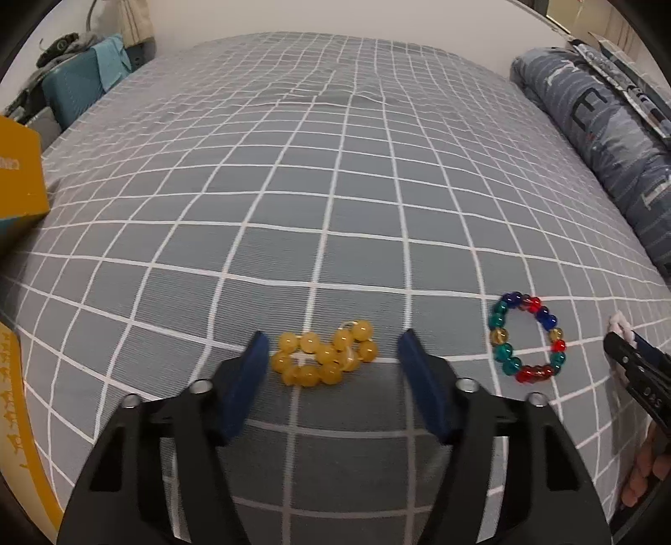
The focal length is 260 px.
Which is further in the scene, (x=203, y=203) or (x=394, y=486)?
(x=203, y=203)

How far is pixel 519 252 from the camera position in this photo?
0.161m

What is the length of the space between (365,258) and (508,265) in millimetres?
105

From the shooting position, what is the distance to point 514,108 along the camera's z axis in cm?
46.2

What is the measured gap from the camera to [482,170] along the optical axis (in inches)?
9.26

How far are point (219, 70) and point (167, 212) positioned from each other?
54.5cm

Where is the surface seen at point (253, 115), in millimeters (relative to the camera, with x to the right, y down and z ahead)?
(-100, -200, 268)

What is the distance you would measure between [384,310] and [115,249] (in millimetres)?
181

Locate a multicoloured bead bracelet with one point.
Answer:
[527, 343]

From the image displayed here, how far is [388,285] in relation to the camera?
0.135 meters

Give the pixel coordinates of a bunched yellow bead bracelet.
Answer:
(324, 359)

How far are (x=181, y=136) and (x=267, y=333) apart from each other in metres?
0.275

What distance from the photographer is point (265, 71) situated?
416mm

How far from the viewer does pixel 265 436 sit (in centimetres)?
8.7

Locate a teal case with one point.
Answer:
(84, 84)

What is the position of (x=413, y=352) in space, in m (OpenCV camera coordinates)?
(0.032, 0.030, 0.096)

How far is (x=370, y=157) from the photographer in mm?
216

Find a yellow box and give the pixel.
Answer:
[19, 168]

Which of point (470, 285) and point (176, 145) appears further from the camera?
point (176, 145)

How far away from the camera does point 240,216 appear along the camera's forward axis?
0.157 m

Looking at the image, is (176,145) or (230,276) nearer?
(230,276)
